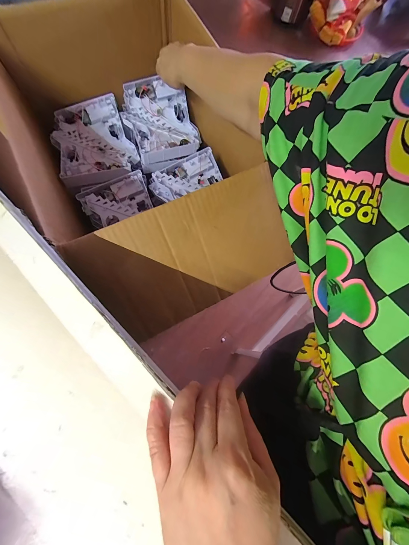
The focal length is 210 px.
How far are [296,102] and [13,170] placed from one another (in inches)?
13.38

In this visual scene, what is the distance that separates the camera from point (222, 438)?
0.151 m

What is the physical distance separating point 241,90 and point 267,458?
0.387 meters

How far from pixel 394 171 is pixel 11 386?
0.314 m

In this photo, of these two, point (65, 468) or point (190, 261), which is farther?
point (190, 261)

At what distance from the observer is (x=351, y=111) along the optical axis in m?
0.163

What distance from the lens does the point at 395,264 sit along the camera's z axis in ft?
0.480

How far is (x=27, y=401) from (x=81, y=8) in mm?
689

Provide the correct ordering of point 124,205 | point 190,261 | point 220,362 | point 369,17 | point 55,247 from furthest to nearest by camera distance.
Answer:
1. point 369,17
2. point 220,362
3. point 124,205
4. point 190,261
5. point 55,247

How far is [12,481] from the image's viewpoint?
152 mm

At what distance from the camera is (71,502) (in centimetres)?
15.2

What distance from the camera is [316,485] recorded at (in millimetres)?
225

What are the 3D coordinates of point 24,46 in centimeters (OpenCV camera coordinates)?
(-38.5, -48.4, 45.7)

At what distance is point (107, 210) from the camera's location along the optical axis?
42.6 centimetres

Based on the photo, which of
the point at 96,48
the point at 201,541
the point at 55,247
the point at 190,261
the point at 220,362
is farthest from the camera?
the point at 220,362

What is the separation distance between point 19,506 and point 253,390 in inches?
12.21

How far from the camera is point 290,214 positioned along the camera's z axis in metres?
0.251

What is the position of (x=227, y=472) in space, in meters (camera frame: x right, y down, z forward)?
(0.014, 0.126, 0.135)

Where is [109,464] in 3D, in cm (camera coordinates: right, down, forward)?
(-7.2, 14.6, 16.2)

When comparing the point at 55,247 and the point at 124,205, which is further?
the point at 124,205

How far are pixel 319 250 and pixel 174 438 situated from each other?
0.198 meters

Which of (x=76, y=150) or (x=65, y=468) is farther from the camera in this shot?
(x=76, y=150)

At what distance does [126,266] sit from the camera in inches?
11.08
